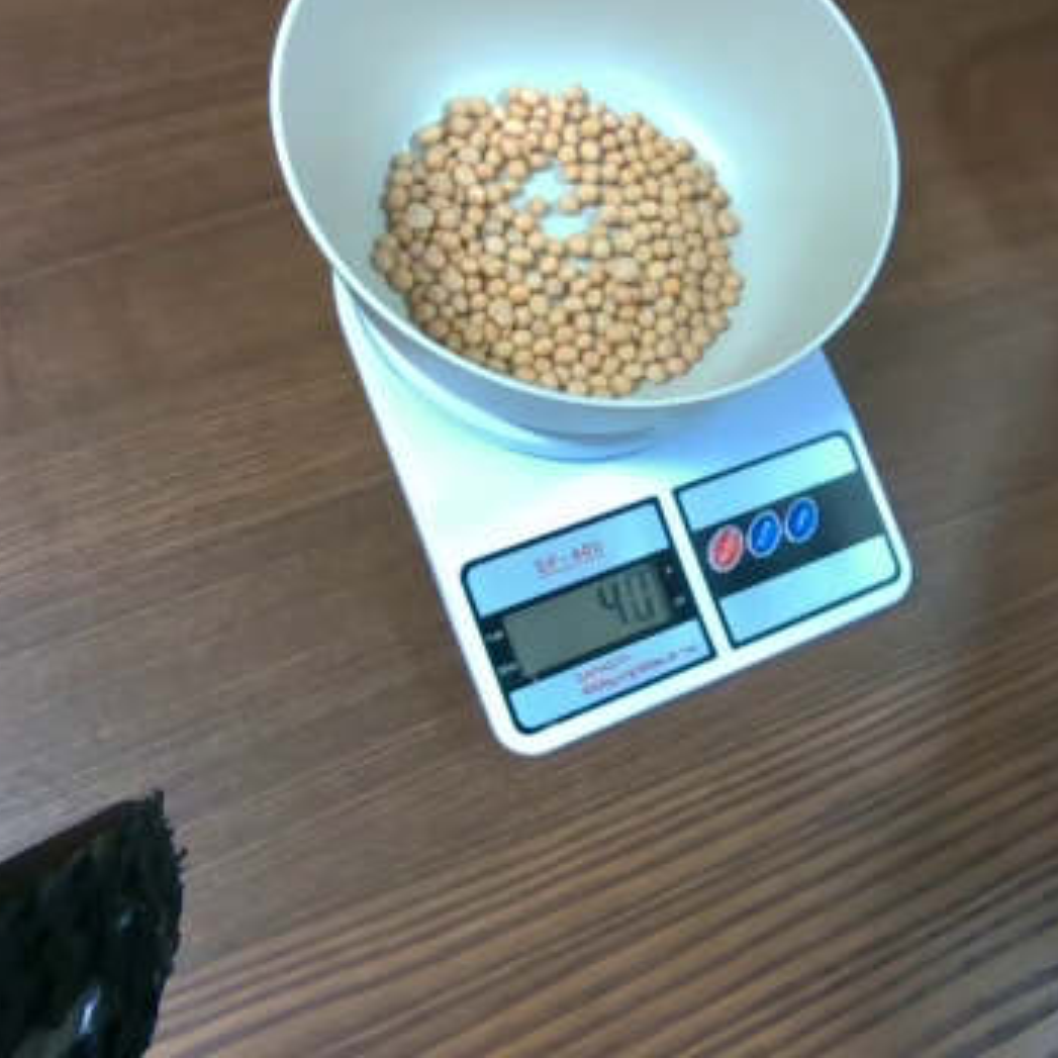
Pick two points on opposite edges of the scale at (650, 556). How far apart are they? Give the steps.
Physical size ≈ 14.9 cm
Edge pixels: (416, 523), (827, 367)
Size in the image = √((827 - 416)² + (523 - 367)²) = 440 px
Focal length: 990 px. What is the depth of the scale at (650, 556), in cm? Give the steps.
Depth = focal length × physical size / size in the image = 990 × 14.9 / 440 = 33.5 cm
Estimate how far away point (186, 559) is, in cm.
30.3
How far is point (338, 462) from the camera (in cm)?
32.1
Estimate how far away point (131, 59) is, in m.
0.345
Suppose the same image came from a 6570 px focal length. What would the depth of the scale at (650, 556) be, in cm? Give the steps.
Depth = focal length × physical size / size in the image = 6570 × 14.9 / 440 = 222.5 cm
